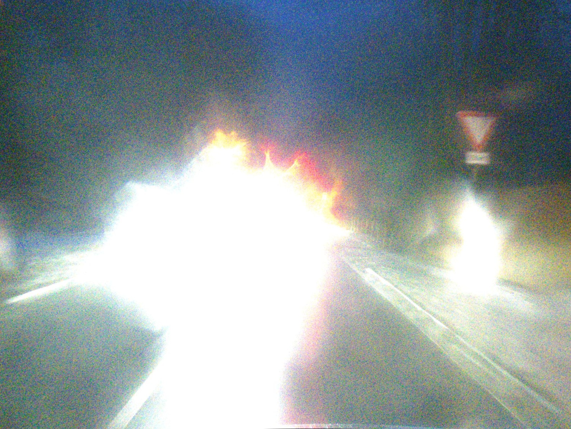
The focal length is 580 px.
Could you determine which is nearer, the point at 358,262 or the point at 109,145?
the point at 358,262

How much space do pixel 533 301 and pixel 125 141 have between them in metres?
42.1

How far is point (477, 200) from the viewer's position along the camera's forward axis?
14865mm

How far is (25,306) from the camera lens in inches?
375

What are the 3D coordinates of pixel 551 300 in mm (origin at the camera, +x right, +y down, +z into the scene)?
(4208, 1285, 8938)

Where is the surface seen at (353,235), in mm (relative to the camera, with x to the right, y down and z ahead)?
(3754, 1088, 31592)

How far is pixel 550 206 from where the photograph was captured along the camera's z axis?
10.5 meters

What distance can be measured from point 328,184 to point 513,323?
1893 inches

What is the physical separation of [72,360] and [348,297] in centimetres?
534

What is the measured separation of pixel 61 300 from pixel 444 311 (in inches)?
245

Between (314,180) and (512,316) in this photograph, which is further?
(314,180)

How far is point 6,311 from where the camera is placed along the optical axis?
8911 millimetres

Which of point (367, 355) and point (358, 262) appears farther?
point (358, 262)

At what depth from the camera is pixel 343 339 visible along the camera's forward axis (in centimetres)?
697

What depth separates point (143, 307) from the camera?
9191 mm

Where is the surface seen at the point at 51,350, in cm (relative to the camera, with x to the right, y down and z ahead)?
(-255, 142, 641)

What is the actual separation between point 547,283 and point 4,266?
1071 cm

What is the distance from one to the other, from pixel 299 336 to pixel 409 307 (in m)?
2.50

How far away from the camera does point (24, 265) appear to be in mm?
12850

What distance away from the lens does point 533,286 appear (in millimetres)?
11151

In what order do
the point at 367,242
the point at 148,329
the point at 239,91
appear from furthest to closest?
the point at 239,91, the point at 367,242, the point at 148,329

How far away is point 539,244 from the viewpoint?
1086 centimetres

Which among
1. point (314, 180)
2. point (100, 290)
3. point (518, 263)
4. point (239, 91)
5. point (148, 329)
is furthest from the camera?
point (314, 180)
